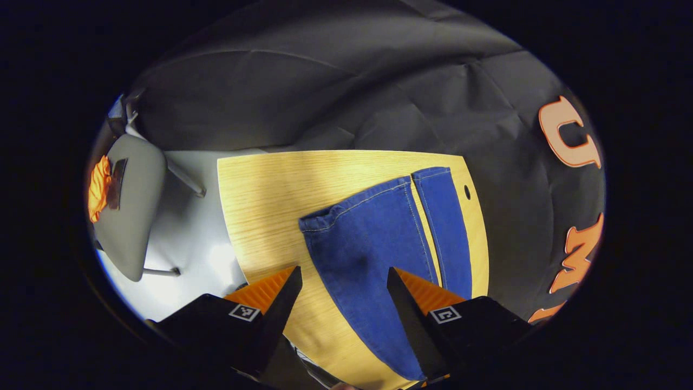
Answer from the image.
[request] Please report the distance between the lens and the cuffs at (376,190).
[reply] 9.4 inches.
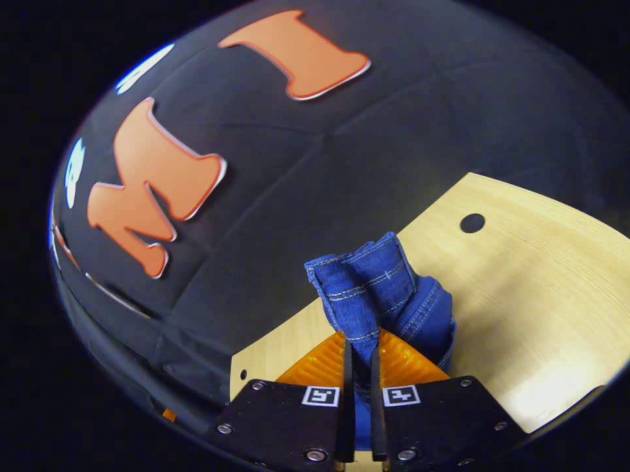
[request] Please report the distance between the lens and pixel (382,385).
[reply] 2.4 inches.
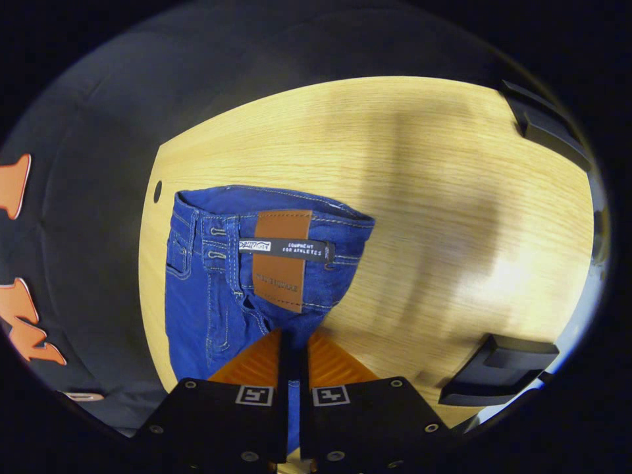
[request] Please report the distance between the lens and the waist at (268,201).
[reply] 6.3 inches.
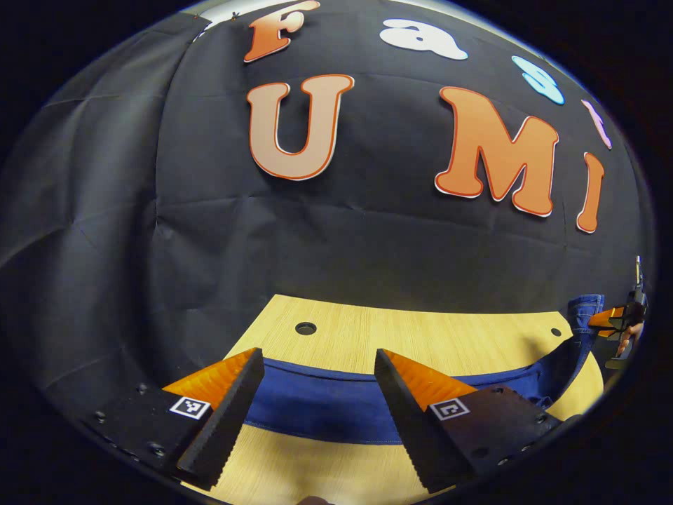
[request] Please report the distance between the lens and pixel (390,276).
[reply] 24.7 inches.
